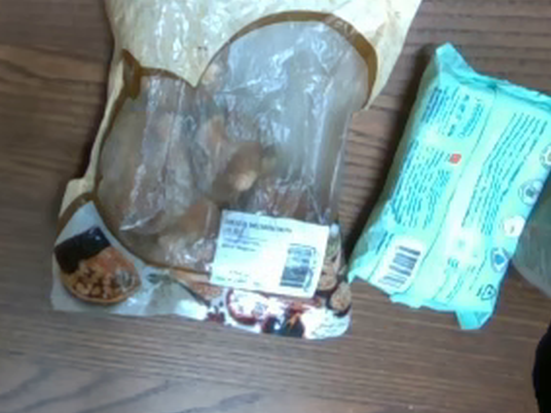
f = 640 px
would the white barcode label located at <271, 248> be more than 2cm across
True or false? Answer: true
